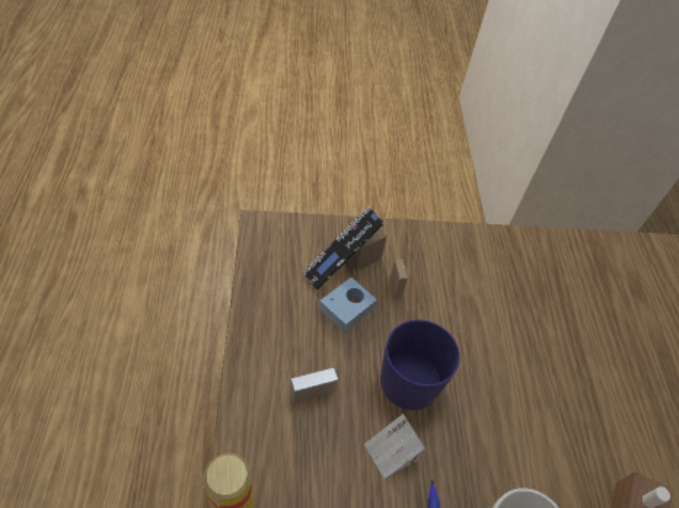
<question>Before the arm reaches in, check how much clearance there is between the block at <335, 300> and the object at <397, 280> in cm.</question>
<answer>3.9cm</answer>
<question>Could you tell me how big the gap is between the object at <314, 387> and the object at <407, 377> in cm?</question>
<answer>6.8cm</answer>
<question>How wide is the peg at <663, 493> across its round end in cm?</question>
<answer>1.8cm</answer>
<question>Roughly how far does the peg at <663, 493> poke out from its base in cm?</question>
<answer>3.5cm</answer>
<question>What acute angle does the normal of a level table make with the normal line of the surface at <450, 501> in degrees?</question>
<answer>0 degrees</answer>
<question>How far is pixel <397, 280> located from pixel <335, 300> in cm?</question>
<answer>10.8cm</answer>
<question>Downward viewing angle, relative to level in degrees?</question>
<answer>51 degrees</answer>
